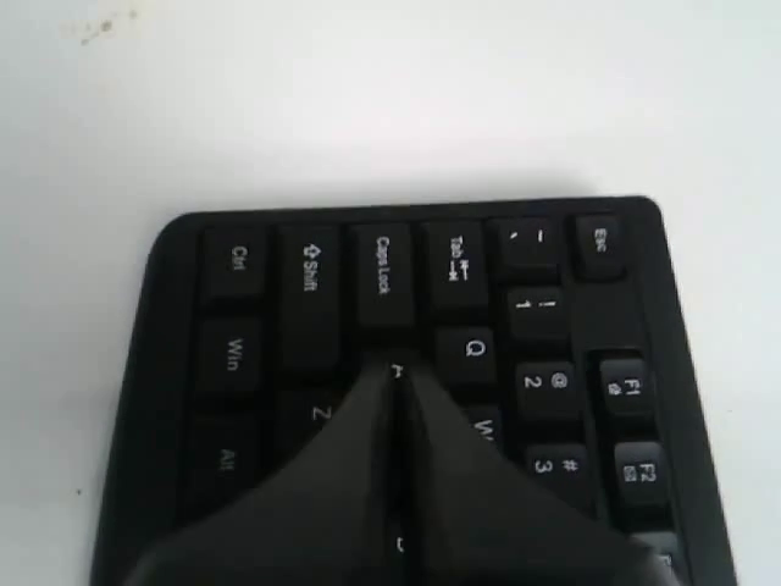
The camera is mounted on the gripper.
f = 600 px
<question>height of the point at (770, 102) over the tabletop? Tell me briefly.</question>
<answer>It's 0 millimeters up.</answer>
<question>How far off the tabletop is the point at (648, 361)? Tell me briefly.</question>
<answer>It's 20 millimeters up.</answer>
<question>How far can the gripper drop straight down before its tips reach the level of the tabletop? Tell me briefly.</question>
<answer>The drop is 43 millimeters.</answer>
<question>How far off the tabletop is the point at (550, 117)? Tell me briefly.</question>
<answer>Its height is 0 millimeters.</answer>
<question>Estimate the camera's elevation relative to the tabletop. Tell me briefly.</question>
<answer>It's 168 millimeters up.</answer>
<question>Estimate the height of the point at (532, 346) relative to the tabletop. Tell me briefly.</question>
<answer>Its height is 21 millimeters.</answer>
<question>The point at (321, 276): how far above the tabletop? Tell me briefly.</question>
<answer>It's 21 millimeters up.</answer>
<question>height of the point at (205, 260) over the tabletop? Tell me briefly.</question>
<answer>Its height is 18 millimeters.</answer>
